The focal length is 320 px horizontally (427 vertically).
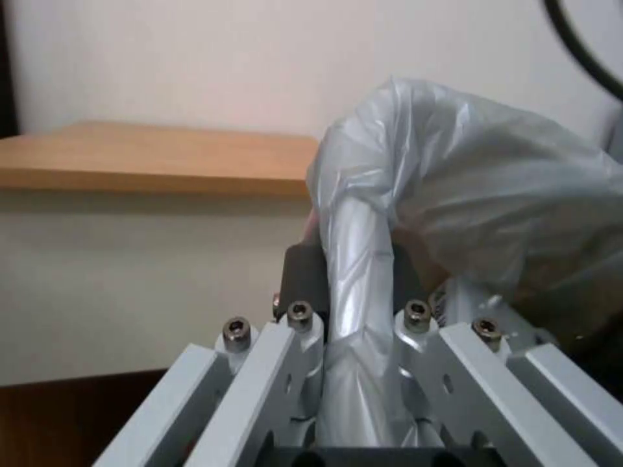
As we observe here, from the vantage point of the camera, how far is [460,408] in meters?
0.076

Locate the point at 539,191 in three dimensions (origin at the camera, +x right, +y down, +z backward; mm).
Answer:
(91, -12, -126)

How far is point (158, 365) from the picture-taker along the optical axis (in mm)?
320

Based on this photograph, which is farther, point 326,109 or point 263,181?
point 326,109

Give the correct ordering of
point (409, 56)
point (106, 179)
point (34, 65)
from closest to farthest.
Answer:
point (106, 179) → point (34, 65) → point (409, 56)

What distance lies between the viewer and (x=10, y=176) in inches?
9.30

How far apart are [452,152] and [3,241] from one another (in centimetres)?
33.7

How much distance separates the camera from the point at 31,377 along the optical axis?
0.291 metres

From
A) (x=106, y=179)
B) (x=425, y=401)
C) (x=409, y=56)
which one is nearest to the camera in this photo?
(x=425, y=401)

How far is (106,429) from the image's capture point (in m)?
0.537

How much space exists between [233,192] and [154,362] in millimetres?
160

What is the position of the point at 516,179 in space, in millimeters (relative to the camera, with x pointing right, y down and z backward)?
(81, -16, -125)

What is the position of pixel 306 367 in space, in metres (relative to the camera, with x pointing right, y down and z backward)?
(-0.002, 0.030, -0.094)

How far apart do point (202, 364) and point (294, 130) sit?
575mm

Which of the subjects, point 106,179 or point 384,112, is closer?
point 384,112

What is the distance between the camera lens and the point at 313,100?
0.624 m

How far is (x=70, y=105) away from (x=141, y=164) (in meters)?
0.362

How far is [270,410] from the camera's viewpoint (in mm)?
73

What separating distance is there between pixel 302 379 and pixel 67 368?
314 mm

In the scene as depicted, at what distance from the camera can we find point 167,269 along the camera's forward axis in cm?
29.7

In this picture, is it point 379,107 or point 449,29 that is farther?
point 449,29

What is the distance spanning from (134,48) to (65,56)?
0.104 m

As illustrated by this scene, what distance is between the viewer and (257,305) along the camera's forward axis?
13.03 inches
